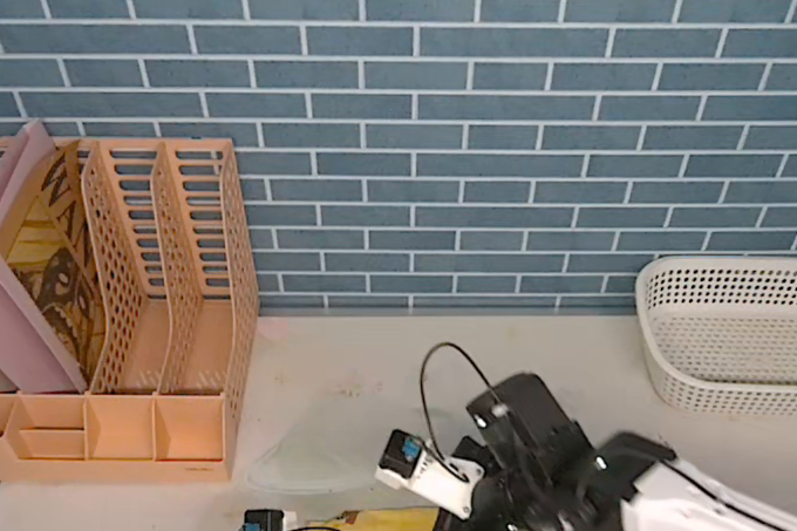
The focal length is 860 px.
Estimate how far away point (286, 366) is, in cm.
116.6
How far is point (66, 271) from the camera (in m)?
1.028
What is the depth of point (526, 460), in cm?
68.4
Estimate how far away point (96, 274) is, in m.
1.053
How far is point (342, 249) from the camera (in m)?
1.183
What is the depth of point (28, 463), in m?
1.028
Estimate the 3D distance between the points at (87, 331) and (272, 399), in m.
0.244
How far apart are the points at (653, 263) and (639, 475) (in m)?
0.648
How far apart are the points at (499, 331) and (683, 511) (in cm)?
66.3
